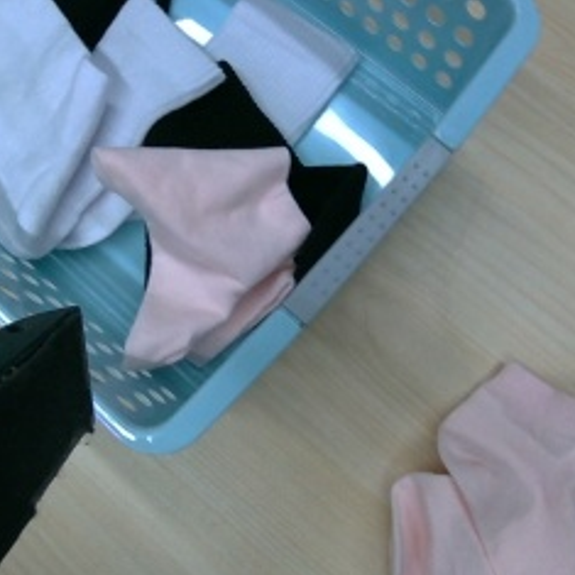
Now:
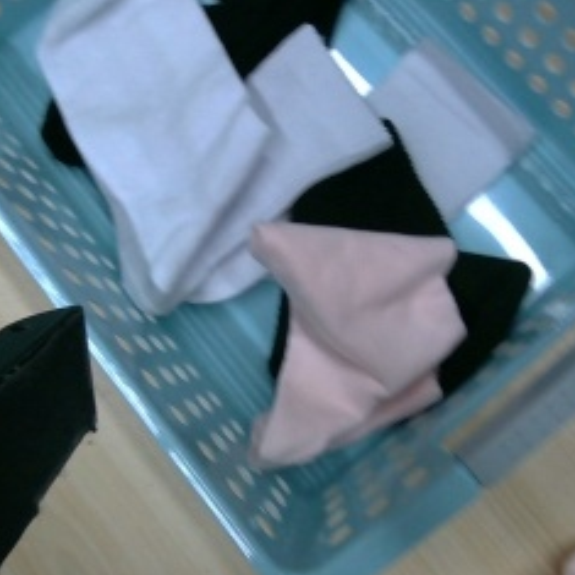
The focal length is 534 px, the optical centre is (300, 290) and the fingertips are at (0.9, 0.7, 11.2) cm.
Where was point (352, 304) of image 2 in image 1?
[194, 210]
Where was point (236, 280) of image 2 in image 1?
[105, 222]
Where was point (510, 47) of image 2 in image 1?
out of view
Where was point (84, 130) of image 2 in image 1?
out of view
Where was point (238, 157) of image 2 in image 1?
[84, 105]
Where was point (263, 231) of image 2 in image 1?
[100, 154]
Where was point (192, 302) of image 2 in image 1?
[68, 248]
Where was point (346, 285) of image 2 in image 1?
[186, 193]
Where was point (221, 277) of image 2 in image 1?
[92, 221]
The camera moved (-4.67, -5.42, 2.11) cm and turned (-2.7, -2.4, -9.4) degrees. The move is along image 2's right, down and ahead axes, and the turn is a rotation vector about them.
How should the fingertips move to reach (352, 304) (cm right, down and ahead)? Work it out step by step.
In image 1: (194, 210)
Lens distortion: small
With the camera's turn undone = (194, 210) rotated by (2.7, 2.4, 9.4) degrees = (233, 170)
Shift in y = 170 - 304 = -134 px
Pixels from centre = 170 - 290 = -120 px
Depth = (focal length × move down - pixels from centre × move ahead) / shift = (534 × (-5.42) - (-120) × 2.11) / (-134) = (-2894.28 - (-253.2)) / (-134) = -2641.08 / (-134) = 19.7 cm
Right of the camera = (x - centre x) × depth / focal length = (352 - 300) × 19.7 / 534 = 1.9 cm
Down from the camera = (y - centre y) × depth / focal length = (304 - 290) × 19.7 / 534 = 0.5 cm
Offset = (right, down, depth) - fingertips = (1.9, 0.5, 19.7) - (0.9, 0.7, 11.2) = (1.0, -0.2, 8.5) cm
Between the fingers? no
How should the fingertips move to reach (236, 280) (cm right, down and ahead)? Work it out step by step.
In image 1: (105, 222)
Lens distortion: small
With the camera's turn undone = (105, 222) rotated by (2.7, 2.4, 9.4) degrees = (144, 168)
Shift in y = 168 - 280 = -112 px
Pixels from centre = 168 - 290 = -122 px
Depth = (focal length × move down - pixels from centre × move ahead) / shift = (534 × (-5.42) - (-122) × 2.11) / (-112) = (-2894.28 - (-257.42)) / (-112) = -2636.86 / (-112) = 23.5 cm
Right of the camera = (x - centre x) × depth / focal length = (236 - 300) × 23.5 / 534 = -2.8 cm
Down from the camera = (y - centre y) × depth / focal length = (280 - 290) × 23.5 / 534 = -0.4 cm
Offset = (right, down, depth) - fingertips = (-2.8, -0.4, 23.5) - (0.9, 0.7, 11.2) = (-3.7, -1.1, 12.3) cm
Between the fingers? no
